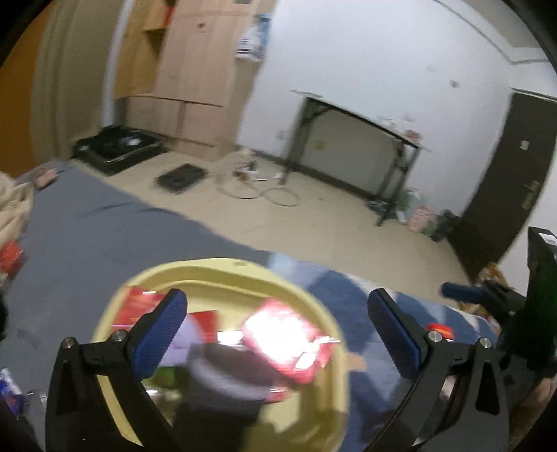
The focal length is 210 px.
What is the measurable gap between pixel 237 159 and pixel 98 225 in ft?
5.23

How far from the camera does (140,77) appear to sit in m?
1.24

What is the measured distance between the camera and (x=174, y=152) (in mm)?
1592

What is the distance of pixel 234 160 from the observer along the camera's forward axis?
173.0 cm

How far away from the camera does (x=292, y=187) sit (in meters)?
1.61

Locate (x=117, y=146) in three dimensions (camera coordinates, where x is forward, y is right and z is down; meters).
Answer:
(1.139, -1.103, -0.580)

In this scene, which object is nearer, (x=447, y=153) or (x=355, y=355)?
(x=355, y=355)

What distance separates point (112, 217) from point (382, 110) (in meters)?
1.84

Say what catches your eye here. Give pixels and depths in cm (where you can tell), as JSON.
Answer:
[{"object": "black desk", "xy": [365, 139], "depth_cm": 160.3}, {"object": "black tray", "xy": [118, 146], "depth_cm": 114.9}, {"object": "dark door", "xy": [504, 180]}, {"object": "shiny red packet", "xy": [289, 344]}, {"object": "bed", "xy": [104, 222], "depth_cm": 28.6}, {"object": "white band", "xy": [222, 376]}]

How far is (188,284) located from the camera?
229mm

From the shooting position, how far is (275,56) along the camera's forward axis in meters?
1.36

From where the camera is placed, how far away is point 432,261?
1391 millimetres

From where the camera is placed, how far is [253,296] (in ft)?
0.79

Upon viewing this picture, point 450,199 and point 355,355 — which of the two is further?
point 450,199

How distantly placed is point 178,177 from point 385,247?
1.43m

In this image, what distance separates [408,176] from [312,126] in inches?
37.57

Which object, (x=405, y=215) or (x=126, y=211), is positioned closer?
(x=126, y=211)

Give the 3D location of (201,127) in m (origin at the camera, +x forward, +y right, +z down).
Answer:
(1.461, -0.561, -0.779)
